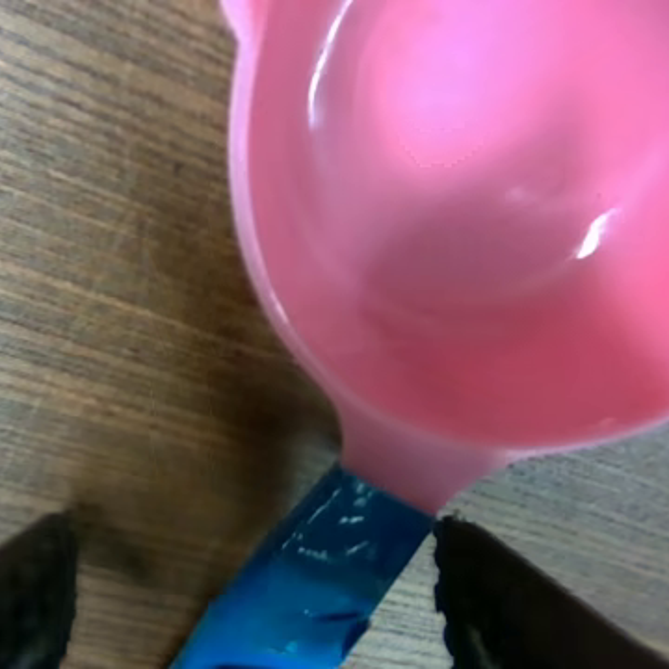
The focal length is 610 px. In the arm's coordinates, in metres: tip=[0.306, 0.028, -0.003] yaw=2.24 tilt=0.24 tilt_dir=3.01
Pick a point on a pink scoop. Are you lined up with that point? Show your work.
Pink scoop: pixel (547, 183)
Spot straight below the gripper: (262, 549)
Offset right in the image ≈ 0.041 m
Offset up in the image ≈ 0.057 m
Image right, in the arm's axes = (cos(yaw), sin(yaw)) = (cos(2.24), sin(2.24)) = (-0.620, 0.784)
Image up, in the arm's axes = (-sin(yaw), cos(yaw)) = (-0.784, -0.620)
Move = offset right · image right + offset up · image up = 0.041 · (-0.620, 0.784) + 0.057 · (-0.784, -0.620) = (-0.070, -0.003) m
Goal = tip + move = (0.306, 0.028) + (-0.070, -0.003) = (0.236, 0.025) m
Length of the move = √((-0.070)² + (-0.003)²) = 0.070 m
Lined up (within 0.02 m)? 0.070 ≥ 0.02, so no
